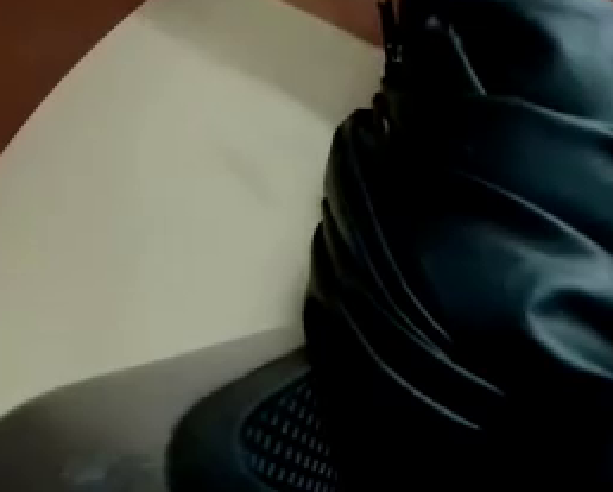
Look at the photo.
How far away does the spot at pixel (193, 34) sit from the point where this was shot?
(a) 15 cm
(b) 8 cm
a
Of the two, the spot at pixel (611, 243) and the spot at pixel (302, 148), which is closest to the camera?
(a) the spot at pixel (302, 148)
(b) the spot at pixel (611, 243)
b
distance from camera to the spot at pixel (597, 150)?
(a) 18 cm
(b) 10 cm
(c) 6 cm
c
Given 10 cm, is the spot at pixel (165, 29) nearer the camera than that?
(a) Yes
(b) No
b
